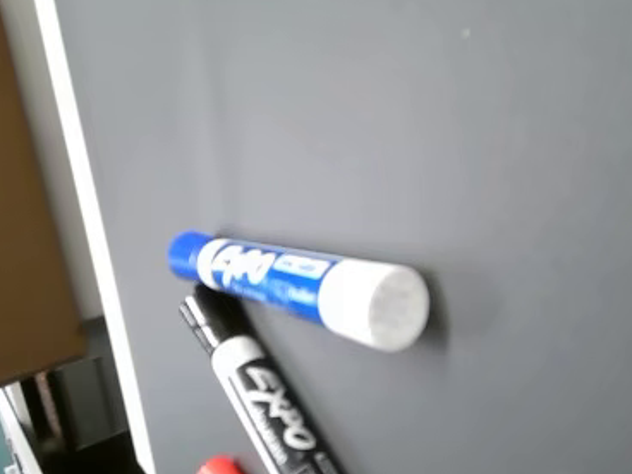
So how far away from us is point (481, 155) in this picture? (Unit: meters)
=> About 0.110 meters.
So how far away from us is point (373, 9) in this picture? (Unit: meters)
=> About 0.125 meters.
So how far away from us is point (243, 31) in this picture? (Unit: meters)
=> About 0.172 meters.
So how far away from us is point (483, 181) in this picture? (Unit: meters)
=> About 0.111 meters.
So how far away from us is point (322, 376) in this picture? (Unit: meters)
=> About 0.184 meters.
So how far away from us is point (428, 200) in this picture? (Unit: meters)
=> About 0.125 meters.
